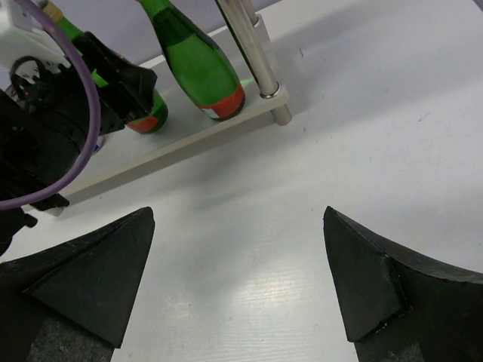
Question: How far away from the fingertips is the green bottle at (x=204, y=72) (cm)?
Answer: 23.4 cm in a straight line.

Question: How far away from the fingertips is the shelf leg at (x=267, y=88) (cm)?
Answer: 26.8 cm in a straight line.

